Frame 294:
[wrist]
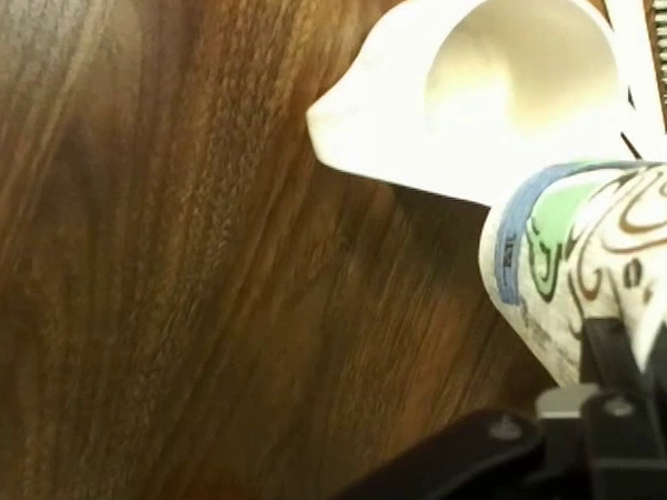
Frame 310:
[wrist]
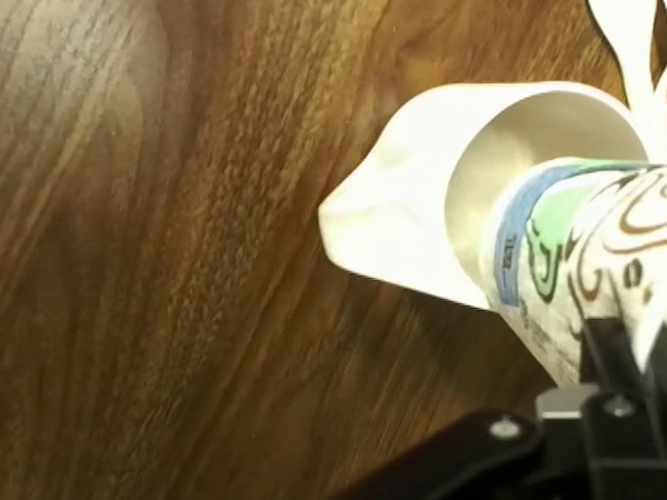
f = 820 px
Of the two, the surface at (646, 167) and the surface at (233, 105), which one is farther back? The surface at (233, 105)
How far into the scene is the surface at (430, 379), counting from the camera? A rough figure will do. 0.38 m
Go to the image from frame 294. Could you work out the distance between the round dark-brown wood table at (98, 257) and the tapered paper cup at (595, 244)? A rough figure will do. 0.24 m
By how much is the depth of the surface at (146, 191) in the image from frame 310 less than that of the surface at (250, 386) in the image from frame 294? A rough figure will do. 0.06 m
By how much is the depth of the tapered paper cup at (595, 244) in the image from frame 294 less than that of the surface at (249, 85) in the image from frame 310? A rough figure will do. 0.15 m
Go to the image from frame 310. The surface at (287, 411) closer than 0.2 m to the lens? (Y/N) N
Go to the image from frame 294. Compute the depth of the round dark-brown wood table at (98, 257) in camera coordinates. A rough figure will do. 0.37 m
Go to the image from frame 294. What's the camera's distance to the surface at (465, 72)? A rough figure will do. 0.38 m
